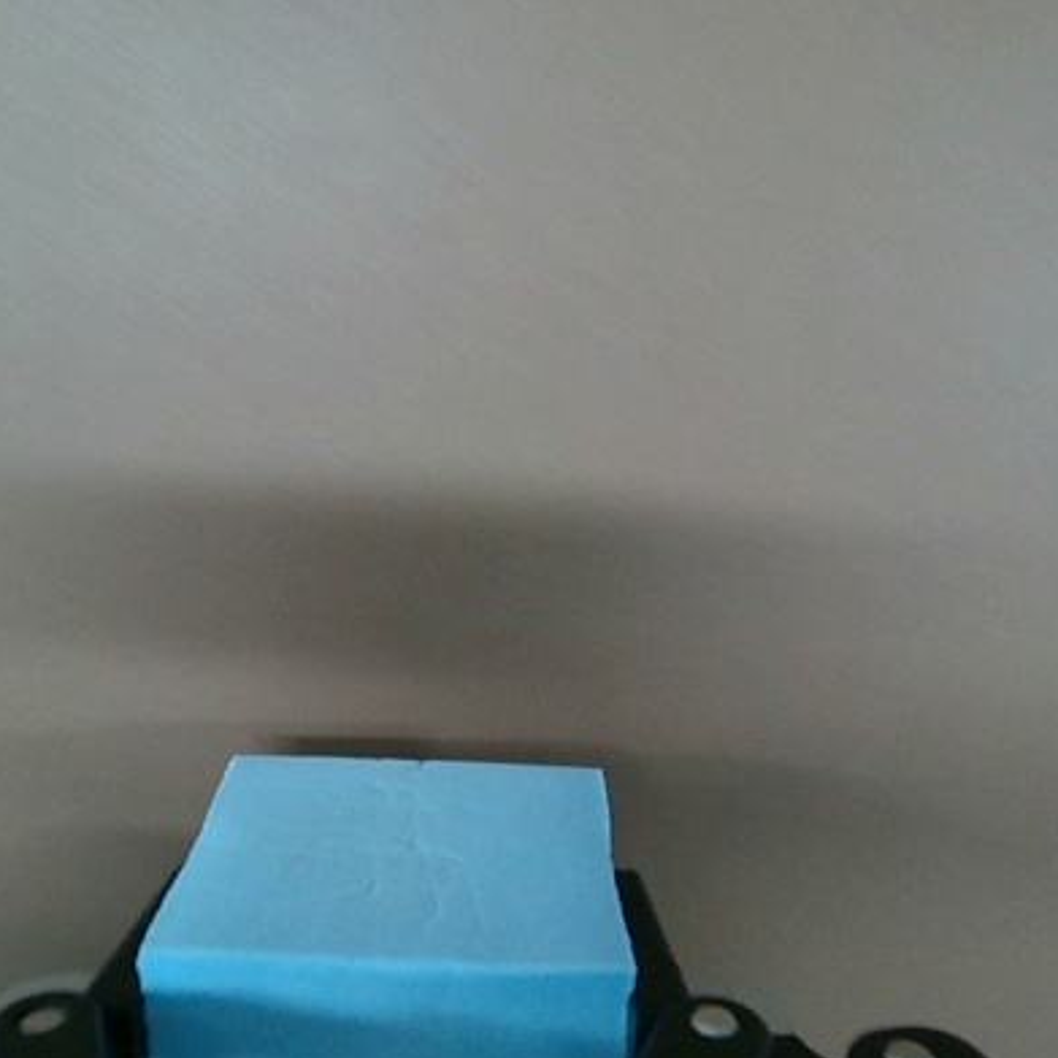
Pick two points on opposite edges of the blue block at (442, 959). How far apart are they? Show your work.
True size ≈ 5.5 cm
Edges: (139, 959), (631, 959)
Apparent size = 631 - 139 = 492 px
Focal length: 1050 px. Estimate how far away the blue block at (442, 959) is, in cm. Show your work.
Depth = focal length · true size / apparent size = 1050 · 5.5 / 492 = 11.7 cm
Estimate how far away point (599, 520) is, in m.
0.196
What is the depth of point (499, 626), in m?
0.197
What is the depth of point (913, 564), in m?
0.206
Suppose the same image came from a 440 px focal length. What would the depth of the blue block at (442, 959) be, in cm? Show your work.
Depth = focal length · true size / apparent size = 440 · 5.5 / 492 = 4.9 cm
